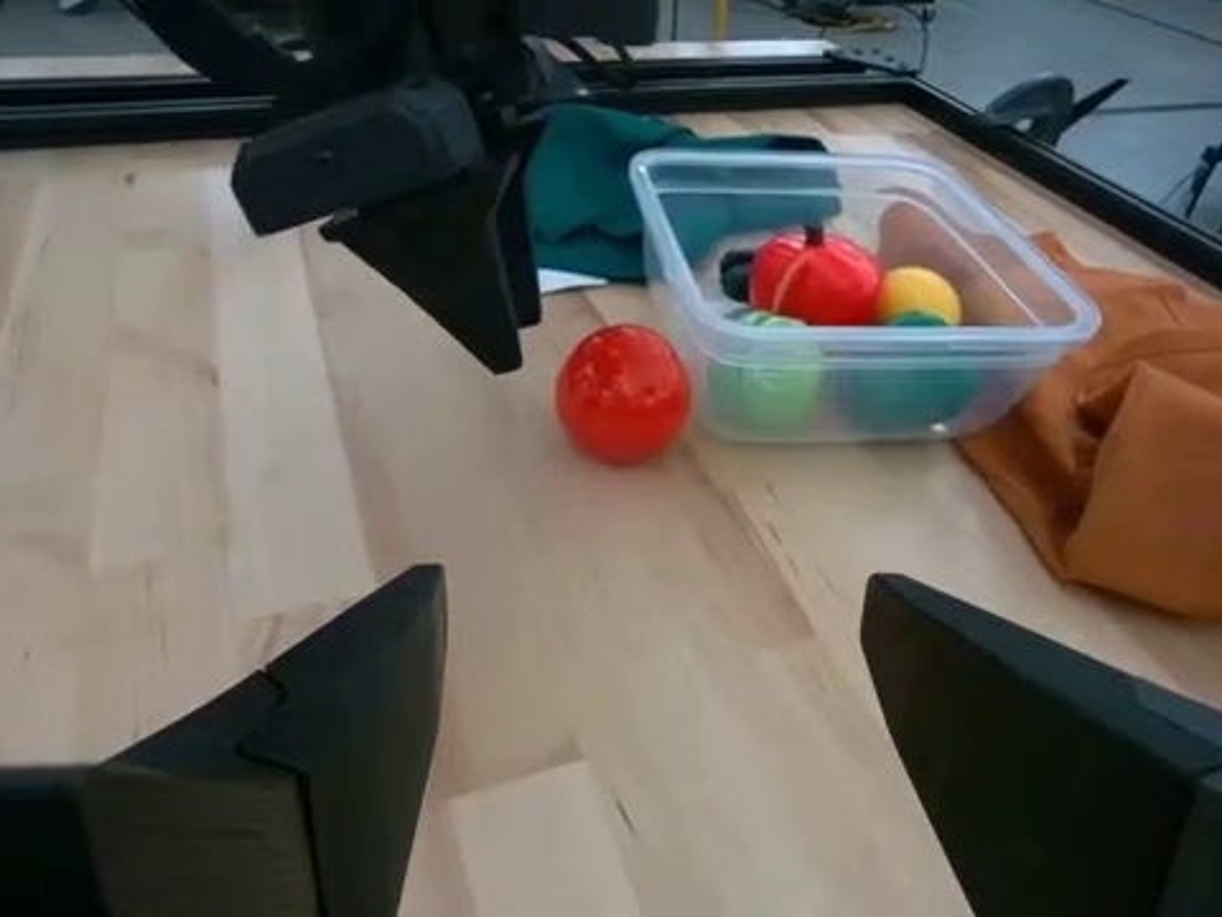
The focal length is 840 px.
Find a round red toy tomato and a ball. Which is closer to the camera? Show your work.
Round red toy tomato: at (625, 380), depth ≈ 32.1 cm
Ball: at (920, 291), depth ≈ 38.5 cm
Compare the depths: 32.1 < 38.5
Closer: round red toy tomato
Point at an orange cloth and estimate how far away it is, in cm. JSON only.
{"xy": [1192, 495], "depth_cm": 28.7}
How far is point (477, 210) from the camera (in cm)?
24.6
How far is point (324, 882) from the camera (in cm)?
6.5
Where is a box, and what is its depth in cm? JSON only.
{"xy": [859, 383], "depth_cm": 32.6}
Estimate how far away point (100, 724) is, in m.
0.241
